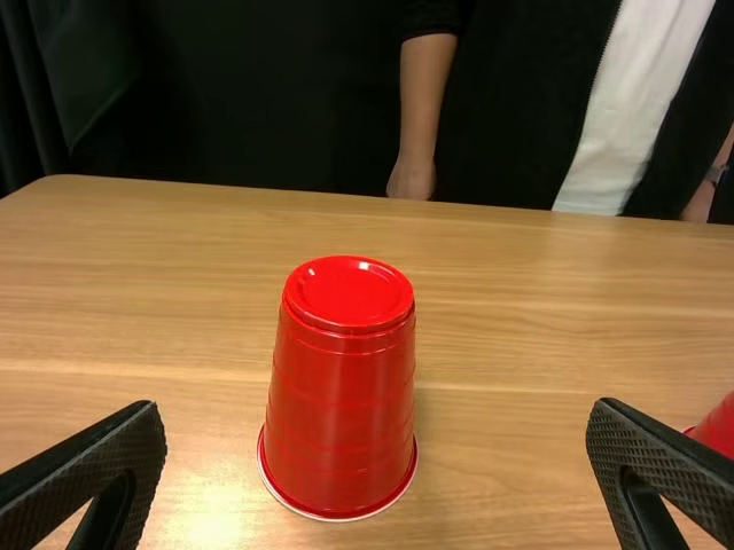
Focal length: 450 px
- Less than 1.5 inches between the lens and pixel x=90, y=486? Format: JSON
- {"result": false}
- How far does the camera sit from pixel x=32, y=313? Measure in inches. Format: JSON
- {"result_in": 13.6}
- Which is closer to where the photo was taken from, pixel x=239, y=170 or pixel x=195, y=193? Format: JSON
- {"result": "pixel x=195, y=193"}
